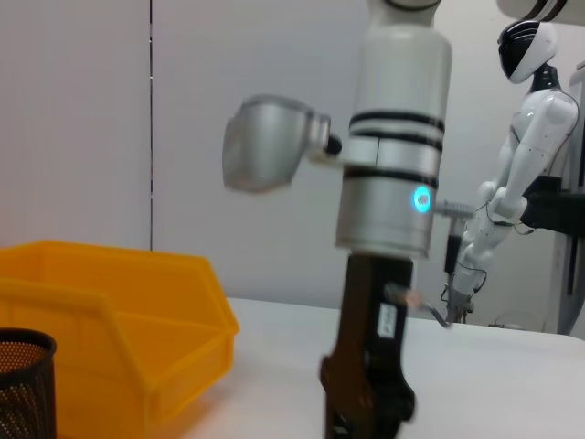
### Can you tell how far the spot at pixel x=88, y=252 is from the camera?
a. 30 cm
b. 53 cm
b

### From the spot at pixel x=318, y=36, how far is the spot at pixel x=526, y=62?
a. 77 cm
b. 44 cm
c. 136 cm
d. 25 cm
c

### Check whether the spot at pixel x=492, y=168 lies at a greater depth than the spot at pixel x=47, y=424.
a. Yes
b. No
a

### The spot at pixel x=88, y=252 to the spot at pixel x=215, y=217, how far?
a. 31 cm
b. 109 cm
c. 58 cm
a

### The spot at pixel x=215, y=217: more than 200 cm from the lens or not?
a. Yes
b. No
b

